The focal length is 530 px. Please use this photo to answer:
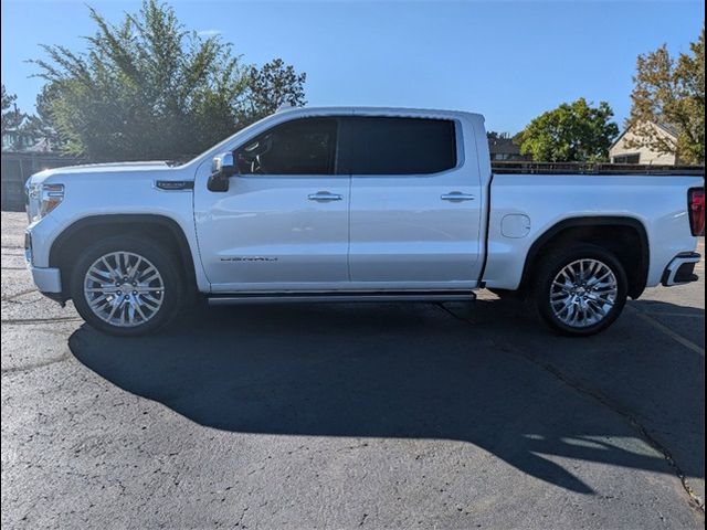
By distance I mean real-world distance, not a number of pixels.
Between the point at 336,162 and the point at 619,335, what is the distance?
3.37m

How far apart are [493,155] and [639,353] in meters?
2.68

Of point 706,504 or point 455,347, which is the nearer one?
point 706,504

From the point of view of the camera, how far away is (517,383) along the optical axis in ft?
13.4

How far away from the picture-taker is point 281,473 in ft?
9.35

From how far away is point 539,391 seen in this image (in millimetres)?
3953

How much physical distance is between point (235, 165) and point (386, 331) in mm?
2132

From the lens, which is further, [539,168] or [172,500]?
[539,168]

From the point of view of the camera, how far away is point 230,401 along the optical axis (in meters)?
3.67

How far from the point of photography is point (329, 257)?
481 cm

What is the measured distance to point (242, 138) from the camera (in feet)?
15.8

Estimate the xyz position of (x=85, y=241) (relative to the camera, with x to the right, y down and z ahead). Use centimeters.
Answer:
(-244, -22, 482)

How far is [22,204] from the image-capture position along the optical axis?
1850 centimetres

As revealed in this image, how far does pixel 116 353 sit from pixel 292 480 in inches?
94.3

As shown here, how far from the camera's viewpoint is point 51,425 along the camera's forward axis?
10.7ft

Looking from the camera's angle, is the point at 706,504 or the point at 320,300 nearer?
the point at 706,504

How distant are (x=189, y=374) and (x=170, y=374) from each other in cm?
14

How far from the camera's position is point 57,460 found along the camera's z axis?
2887 mm

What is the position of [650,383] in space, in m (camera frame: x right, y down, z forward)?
(2.36, 0.95, 4.22)

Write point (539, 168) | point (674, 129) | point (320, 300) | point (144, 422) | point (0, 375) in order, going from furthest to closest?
1. point (674, 129)
2. point (539, 168)
3. point (320, 300)
4. point (0, 375)
5. point (144, 422)

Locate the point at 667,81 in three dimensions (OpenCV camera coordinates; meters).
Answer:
(15.42, -9.02, 25.97)

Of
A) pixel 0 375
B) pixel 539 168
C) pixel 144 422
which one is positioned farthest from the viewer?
pixel 539 168

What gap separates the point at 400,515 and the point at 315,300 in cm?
253
